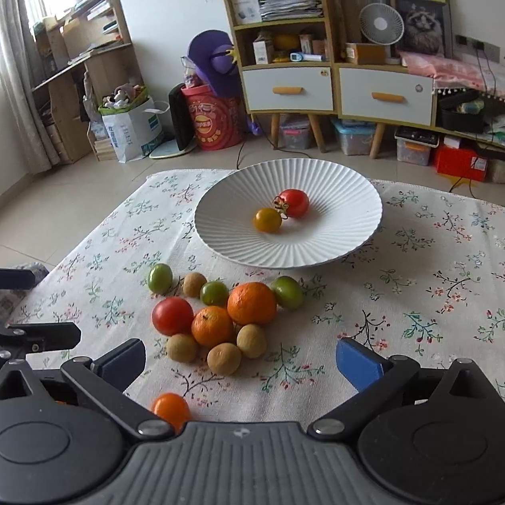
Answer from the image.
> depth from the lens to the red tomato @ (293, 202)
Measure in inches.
Depth: 12.9 in.
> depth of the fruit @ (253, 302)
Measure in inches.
Depth: 9.3 in.
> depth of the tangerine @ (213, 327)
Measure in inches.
Depth: 9.3 in.
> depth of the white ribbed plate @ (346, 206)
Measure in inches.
Depth: 12.5 in.
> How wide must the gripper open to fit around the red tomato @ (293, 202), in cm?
Around 3.6 cm across.
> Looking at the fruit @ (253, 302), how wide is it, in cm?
About 4.0 cm.
